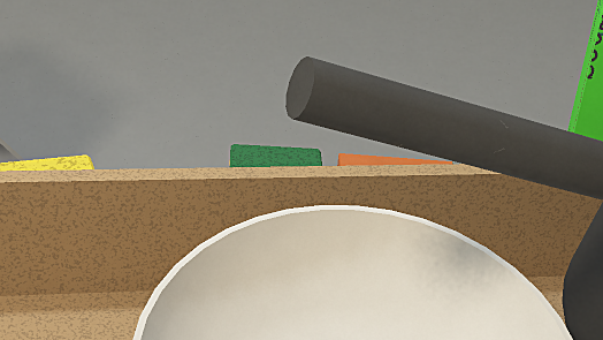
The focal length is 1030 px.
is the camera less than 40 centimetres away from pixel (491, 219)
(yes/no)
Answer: No
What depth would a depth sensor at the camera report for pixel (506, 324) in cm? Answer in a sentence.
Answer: The range from the camera to pixel (506, 324) is 44.7 centimetres.
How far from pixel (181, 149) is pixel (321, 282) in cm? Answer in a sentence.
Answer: The actual distance between pixel (321, 282) and pixel (181, 149) is close to 176.7 centimetres.
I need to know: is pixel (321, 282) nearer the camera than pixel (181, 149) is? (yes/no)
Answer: Yes
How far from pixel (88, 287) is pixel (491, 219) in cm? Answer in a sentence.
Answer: As the crow flies, pixel (491, 219) to pixel (88, 287) is 23.2 centimetres.
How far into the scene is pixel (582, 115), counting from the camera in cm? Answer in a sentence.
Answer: The depth of pixel (582, 115) is 64.9 centimetres.
